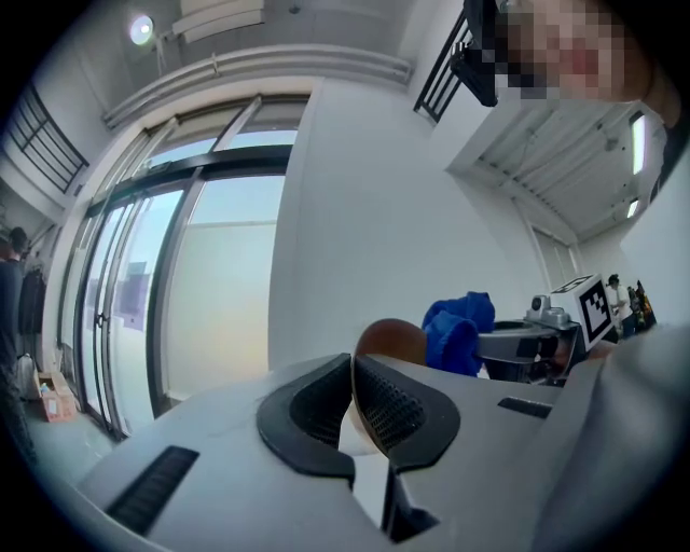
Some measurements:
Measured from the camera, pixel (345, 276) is six hundred ninety-one millimetres away.
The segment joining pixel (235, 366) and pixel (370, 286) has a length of eight hundred ninety-seven millimetres.
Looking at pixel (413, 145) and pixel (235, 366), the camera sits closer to pixel (235, 366).
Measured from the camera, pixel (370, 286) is six hundred ninety-eight millimetres away.
